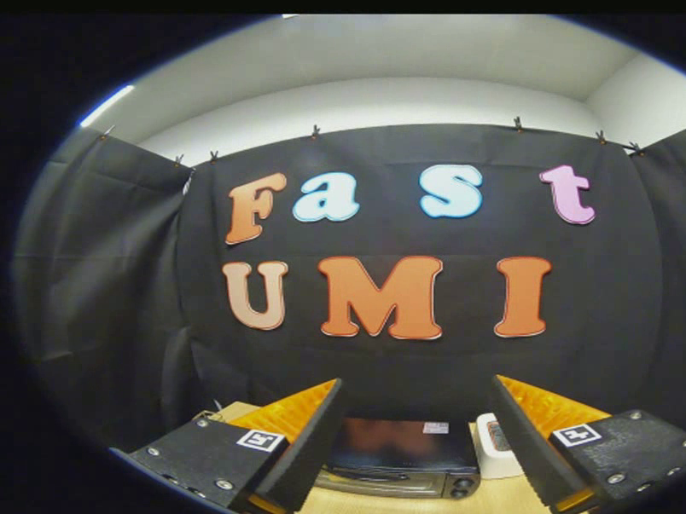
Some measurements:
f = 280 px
<question>distance camera pixel column 459, row 85
Use m. Leave out the unit.</question>
<answer>1.37</answer>
<question>Tell me whether pixel column 429, row 111 is closer to the camera than pixel column 299, row 222. (yes/no)</question>
<answer>No.</answer>
<question>Okay, pixel column 472, row 102 versus pixel column 555, row 335: which one's closer to the camera?</question>
<answer>pixel column 555, row 335</answer>
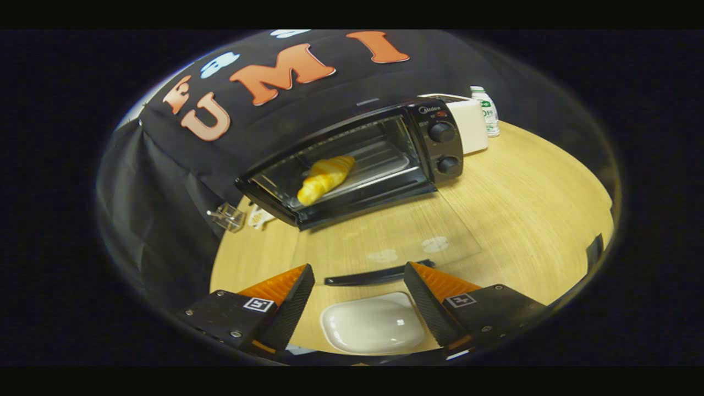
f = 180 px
<question>distance camera the empty white plate at column 371, row 325
Use m. Leave out the unit.</question>
<answer>0.19</answer>
<question>Tell me whether the golden croissant at column 325, row 179 is closer to the camera than the black toaster oven at column 440, row 148. (yes/no)</question>
<answer>No.</answer>
<question>Okay, pixel column 269, row 218 versus pixel column 450, row 286: which one's closer to the camera?</question>
<answer>pixel column 450, row 286</answer>
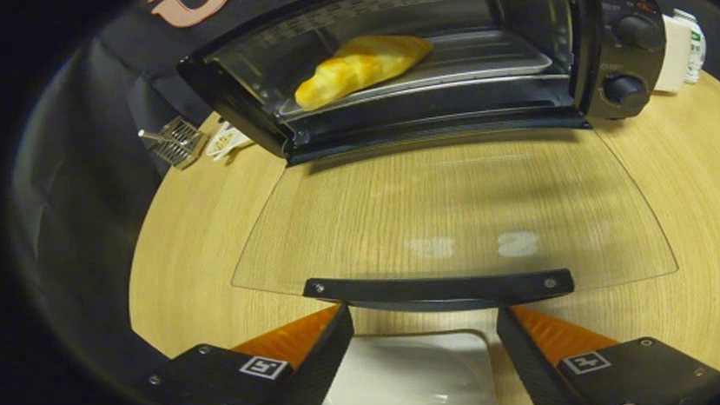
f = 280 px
<question>distance camera the black toaster oven at column 615, row 54
Use m. Leave out the unit.</question>
<answer>0.10</answer>
<question>Tell me whether the golden croissant at column 363, row 67 is closer to the camera than the empty white dish at column 415, row 393. (yes/no)</question>
<answer>No.</answer>
<question>Okay, pixel column 190, row 166 versus pixel column 208, row 357: which one's closer to the camera?</question>
<answer>pixel column 208, row 357</answer>
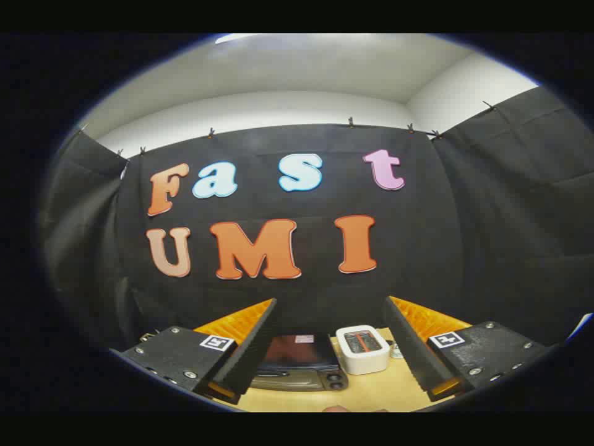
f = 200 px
<question>distance camera pixel column 485, row 285
Use m. Leave out the unit.</question>
<answer>0.64</answer>
<question>Tell me whether pixel column 239, row 271 is closer to the camera than pixel column 369, row 134. (yes/no)</question>
<answer>Yes.</answer>
